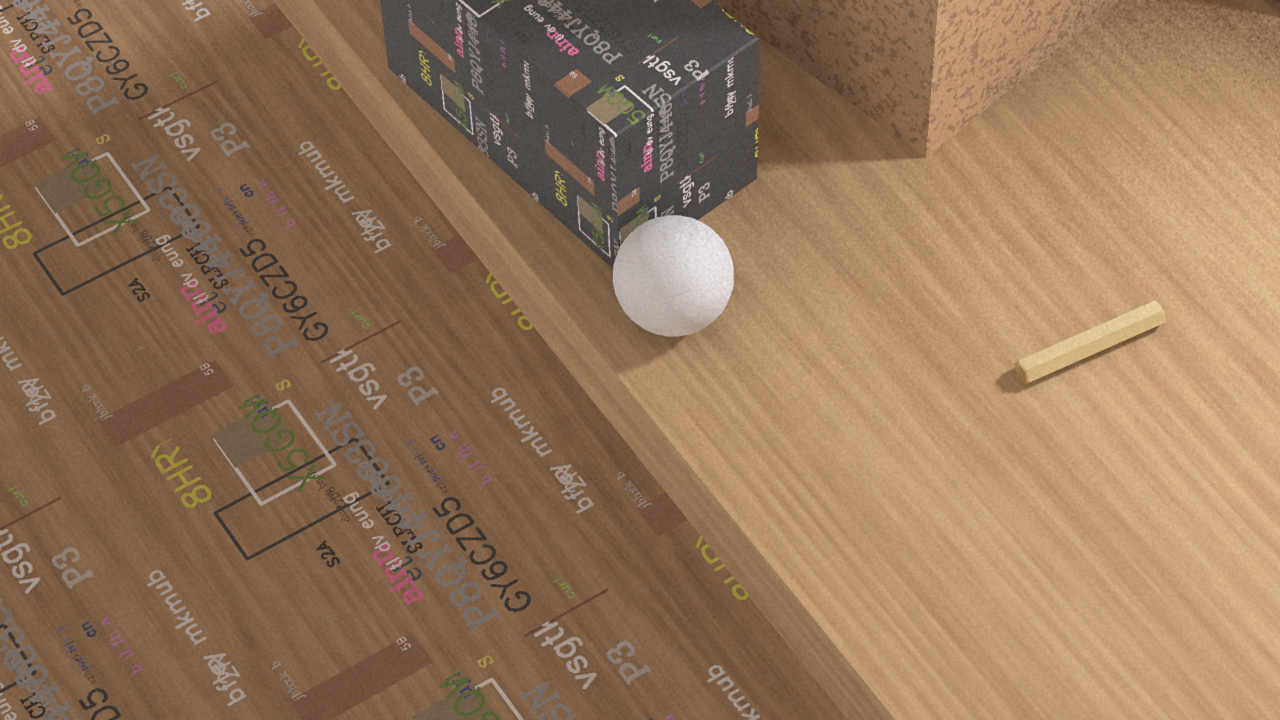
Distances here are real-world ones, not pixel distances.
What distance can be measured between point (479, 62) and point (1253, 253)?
26.8cm

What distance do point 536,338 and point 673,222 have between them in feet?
3.22

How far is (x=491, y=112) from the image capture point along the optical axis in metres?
1.13

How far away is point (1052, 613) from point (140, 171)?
1215 mm

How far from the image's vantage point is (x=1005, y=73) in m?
1.15

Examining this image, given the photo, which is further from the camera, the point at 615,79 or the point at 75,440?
the point at 75,440

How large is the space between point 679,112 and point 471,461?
94.6 cm

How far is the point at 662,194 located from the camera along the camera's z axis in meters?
1.10

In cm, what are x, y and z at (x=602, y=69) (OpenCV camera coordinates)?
(-1.2, -9.4, 107.7)

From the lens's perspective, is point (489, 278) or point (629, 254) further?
point (489, 278)

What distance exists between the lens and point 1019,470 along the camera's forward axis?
106.9 cm

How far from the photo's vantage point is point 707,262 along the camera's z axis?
3.535 ft

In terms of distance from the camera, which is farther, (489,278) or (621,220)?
(489,278)

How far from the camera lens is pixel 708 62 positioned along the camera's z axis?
107.8 centimetres

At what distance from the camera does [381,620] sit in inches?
76.45

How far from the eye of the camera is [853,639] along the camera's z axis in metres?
1.03

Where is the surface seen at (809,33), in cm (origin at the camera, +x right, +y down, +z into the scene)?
(5.9, -11.3, 115.5)
